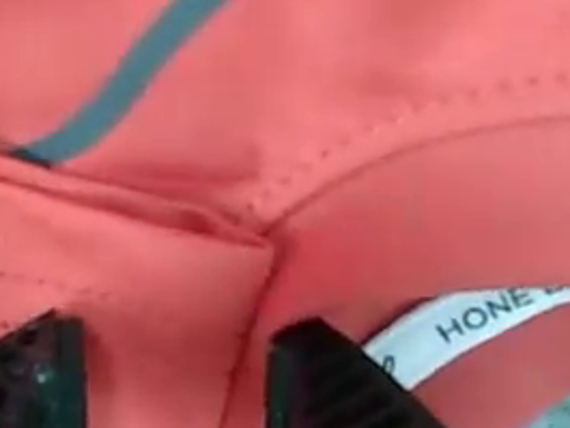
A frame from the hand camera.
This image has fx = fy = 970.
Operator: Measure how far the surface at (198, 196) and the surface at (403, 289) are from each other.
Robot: 29 millimetres.
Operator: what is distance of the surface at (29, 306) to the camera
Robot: 134 millimetres.
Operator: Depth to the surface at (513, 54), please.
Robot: 123 millimetres.
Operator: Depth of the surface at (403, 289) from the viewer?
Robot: 131 millimetres.
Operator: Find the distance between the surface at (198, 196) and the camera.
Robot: 132 millimetres.
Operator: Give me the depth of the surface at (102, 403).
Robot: 138 millimetres.
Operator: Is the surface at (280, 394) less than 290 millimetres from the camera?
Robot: Yes.
